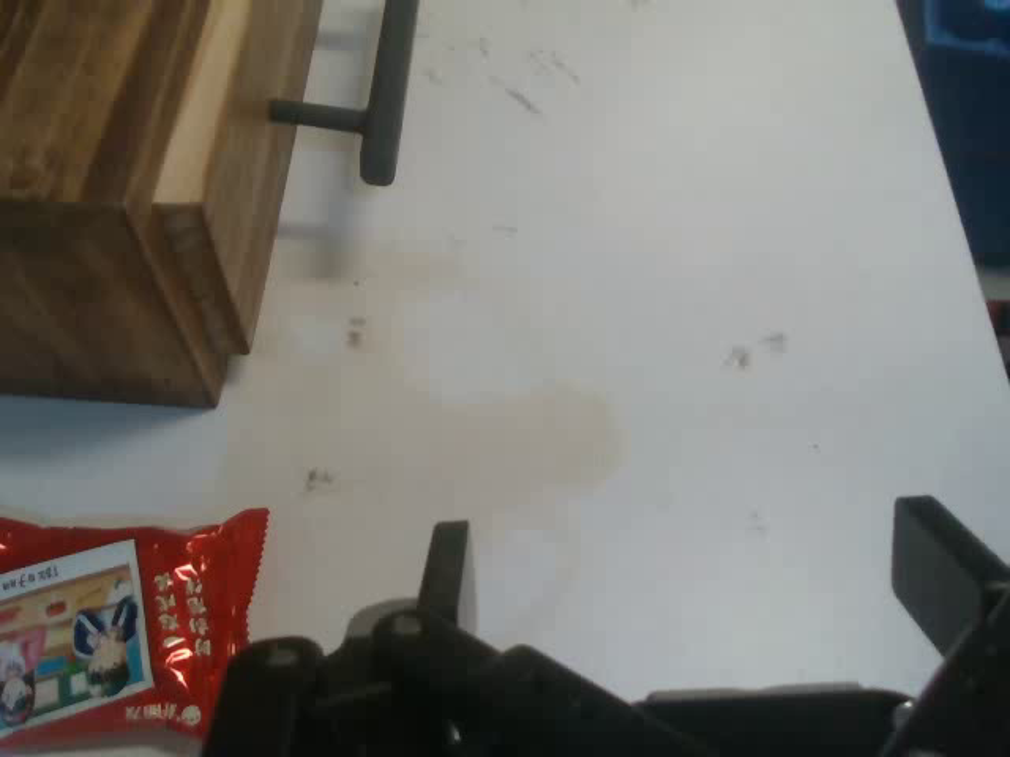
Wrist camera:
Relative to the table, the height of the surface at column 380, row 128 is 6.7 centimetres.
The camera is 38.1 centimetres above the table.
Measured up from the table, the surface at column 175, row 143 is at 12.3 centimetres.
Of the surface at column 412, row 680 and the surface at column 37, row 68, the surface at column 412, row 680 is higher.
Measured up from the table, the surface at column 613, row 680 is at 0.0 centimetres.
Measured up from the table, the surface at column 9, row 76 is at 13.4 centimetres.
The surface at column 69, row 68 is 13.3 centimetres above the table.
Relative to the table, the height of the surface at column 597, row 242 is 0.0 centimetres.
